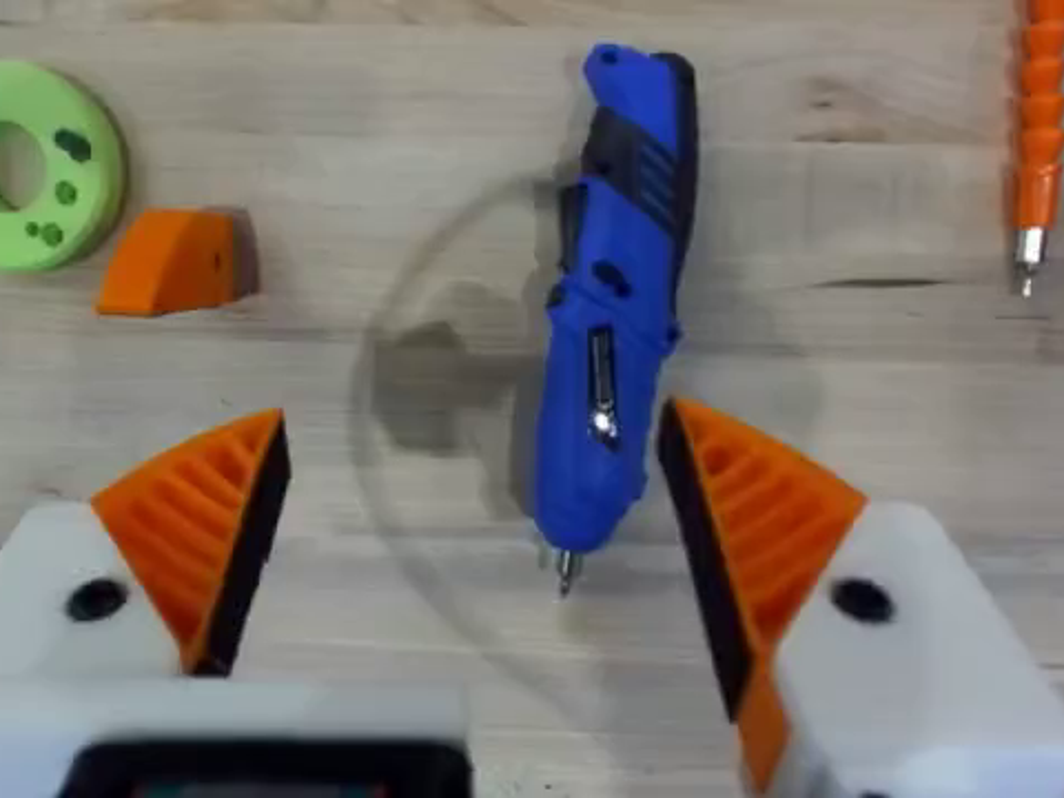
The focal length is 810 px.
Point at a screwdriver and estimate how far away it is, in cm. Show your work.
Position in the image: (617, 315)
Edge pixels: (583, 555), (645, 53)
Apparent span = √((645 − 583)² + (555 − 53)²) = 506 px
Actual span ≈ 20.1 cm
Distance from the camera = focal length × actual span / apparent span = 810 × 20.1 / 506 = 32.2 cm
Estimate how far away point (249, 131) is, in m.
0.356
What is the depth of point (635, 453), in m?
0.327
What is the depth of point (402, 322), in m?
0.365
